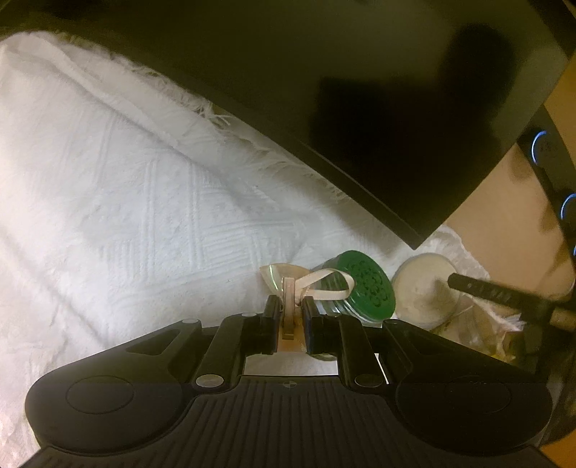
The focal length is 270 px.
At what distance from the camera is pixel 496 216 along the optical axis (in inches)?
15.24

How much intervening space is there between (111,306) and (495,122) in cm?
37.8

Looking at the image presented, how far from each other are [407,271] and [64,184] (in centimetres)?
39.3

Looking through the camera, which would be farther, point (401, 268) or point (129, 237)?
point (401, 268)

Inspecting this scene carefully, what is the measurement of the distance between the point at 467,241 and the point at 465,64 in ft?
1.166

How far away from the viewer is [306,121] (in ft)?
0.822

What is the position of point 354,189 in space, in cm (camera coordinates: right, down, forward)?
(7.1, -5.3, 28.2)

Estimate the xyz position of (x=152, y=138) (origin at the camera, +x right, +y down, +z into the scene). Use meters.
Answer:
(-0.130, -0.094, 0.219)

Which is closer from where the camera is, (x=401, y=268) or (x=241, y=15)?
(x=241, y=15)

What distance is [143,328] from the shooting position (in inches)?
6.07

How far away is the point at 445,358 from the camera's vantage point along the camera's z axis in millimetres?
63

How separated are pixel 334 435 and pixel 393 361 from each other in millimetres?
42

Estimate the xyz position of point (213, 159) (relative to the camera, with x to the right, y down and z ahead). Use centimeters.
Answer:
(-8.0, -8.3, 27.0)

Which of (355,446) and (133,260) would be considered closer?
(355,446)

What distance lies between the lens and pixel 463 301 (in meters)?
0.303

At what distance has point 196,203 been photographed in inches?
8.33

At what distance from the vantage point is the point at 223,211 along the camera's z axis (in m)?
0.222

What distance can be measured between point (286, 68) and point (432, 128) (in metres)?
0.155

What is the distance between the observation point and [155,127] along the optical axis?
23.8cm

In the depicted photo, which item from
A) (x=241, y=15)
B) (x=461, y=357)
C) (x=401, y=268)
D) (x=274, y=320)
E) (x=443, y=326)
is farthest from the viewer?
(x=401, y=268)

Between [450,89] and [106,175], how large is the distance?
0.319 m

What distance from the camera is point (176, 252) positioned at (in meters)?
0.184

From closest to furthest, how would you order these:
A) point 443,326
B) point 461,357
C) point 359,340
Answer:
1. point 461,357
2. point 359,340
3. point 443,326
